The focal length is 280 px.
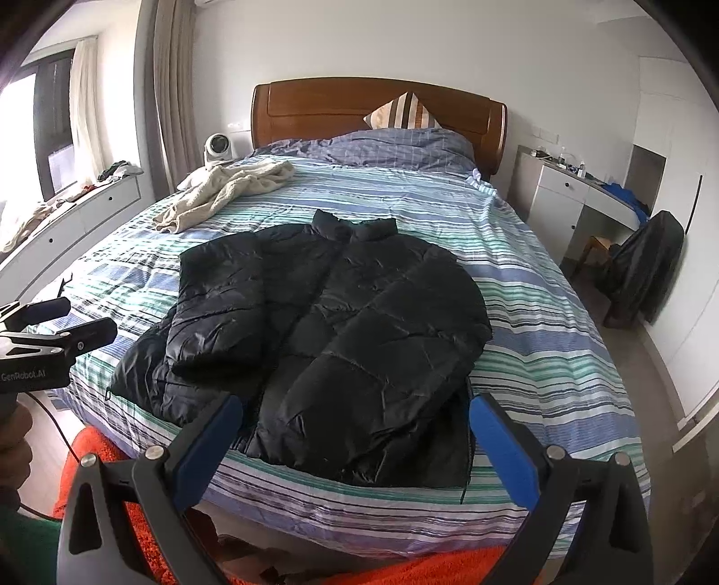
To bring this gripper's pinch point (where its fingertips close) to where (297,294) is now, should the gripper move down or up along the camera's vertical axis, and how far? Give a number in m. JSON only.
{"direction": "up", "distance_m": 0.066}

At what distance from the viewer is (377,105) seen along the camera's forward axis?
4.635ft

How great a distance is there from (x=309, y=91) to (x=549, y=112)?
68.86 inches

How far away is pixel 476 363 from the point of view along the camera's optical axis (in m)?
0.382

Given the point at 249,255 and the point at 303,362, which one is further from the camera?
the point at 249,255

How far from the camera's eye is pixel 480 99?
128.4 centimetres

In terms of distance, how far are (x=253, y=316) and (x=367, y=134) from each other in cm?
154.3

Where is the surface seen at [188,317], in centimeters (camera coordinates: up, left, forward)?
(-0.8, 23.9, 34.8)

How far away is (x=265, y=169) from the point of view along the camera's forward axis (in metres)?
0.974

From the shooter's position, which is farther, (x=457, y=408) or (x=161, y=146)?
(x=161, y=146)

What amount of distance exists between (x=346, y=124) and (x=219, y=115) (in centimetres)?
112.6

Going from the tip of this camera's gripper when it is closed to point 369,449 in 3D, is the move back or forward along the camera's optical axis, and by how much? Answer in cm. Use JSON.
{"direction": "forward", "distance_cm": 10.5}

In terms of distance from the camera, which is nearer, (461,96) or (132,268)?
(132,268)

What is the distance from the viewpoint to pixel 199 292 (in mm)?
422

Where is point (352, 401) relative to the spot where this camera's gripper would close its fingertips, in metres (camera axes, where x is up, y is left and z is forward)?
(-0.051, 0.002, 0.133)

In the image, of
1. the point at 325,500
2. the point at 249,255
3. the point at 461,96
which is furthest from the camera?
the point at 461,96

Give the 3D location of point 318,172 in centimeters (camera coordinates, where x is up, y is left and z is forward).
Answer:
(65.0, 16.7, 116.8)

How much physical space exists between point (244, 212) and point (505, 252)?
76.5cm

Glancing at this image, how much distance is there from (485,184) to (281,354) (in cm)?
134.5

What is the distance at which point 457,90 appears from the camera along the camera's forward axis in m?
1.285

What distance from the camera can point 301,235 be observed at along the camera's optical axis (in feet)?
2.054

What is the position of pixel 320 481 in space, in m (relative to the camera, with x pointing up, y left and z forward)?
(-0.183, 0.036, 0.259)

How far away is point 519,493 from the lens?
0.063 metres

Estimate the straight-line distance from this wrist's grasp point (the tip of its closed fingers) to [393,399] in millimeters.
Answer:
154

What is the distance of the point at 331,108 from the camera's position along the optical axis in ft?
4.810

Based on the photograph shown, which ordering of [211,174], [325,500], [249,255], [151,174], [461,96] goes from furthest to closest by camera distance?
[151,174], [461,96], [211,174], [249,255], [325,500]

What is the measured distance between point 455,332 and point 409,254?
287 millimetres
